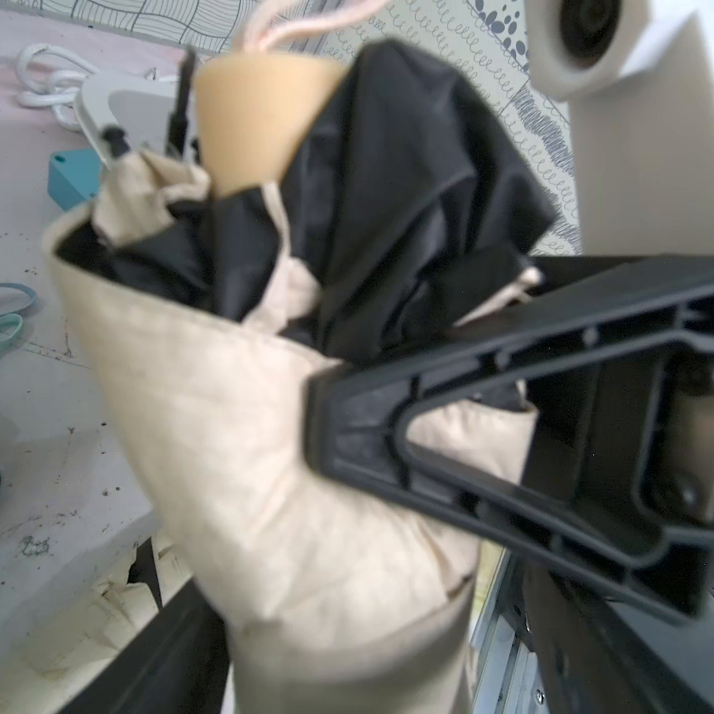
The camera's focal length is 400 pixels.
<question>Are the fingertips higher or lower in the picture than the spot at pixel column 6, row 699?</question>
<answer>higher</answer>
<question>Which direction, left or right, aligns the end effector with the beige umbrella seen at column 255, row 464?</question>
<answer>left</answer>
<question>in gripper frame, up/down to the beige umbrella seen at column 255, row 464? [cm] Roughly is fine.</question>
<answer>up 4 cm</answer>
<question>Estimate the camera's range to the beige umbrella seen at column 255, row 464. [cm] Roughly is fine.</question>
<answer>6 cm</answer>
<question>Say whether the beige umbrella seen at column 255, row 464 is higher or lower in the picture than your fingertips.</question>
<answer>higher</answer>
